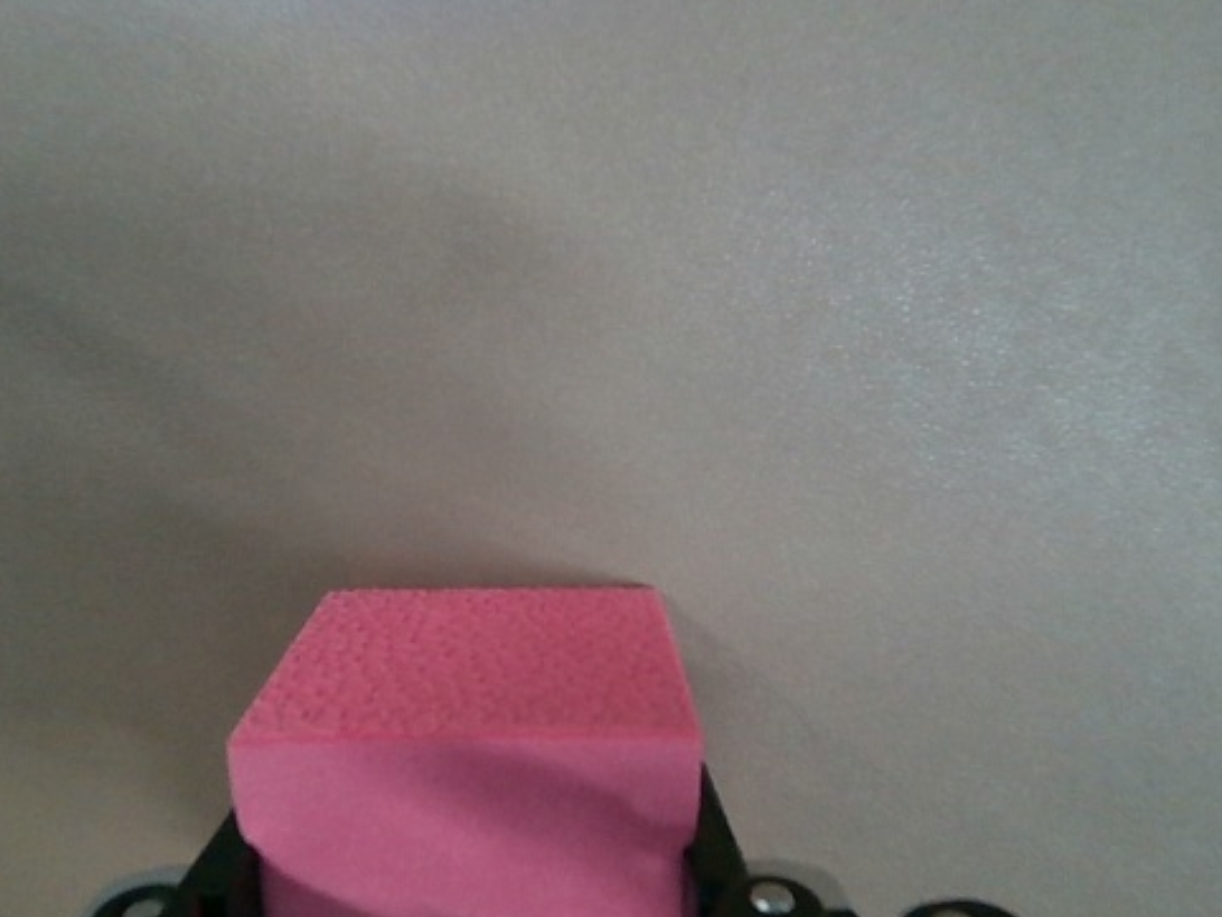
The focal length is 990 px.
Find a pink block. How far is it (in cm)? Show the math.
Position in the image: (468, 768)
Opposite edges: (240, 819), (694, 819)
Apparent span = 694 - 240 = 454 px
Physical span ≈ 5.9 cm
Depth = focal length * physical span / apparent span = 990 * 5.9 / 454 = 12.9 cm
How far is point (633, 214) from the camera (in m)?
0.17
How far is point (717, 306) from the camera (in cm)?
17.0
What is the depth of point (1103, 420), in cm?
17.3
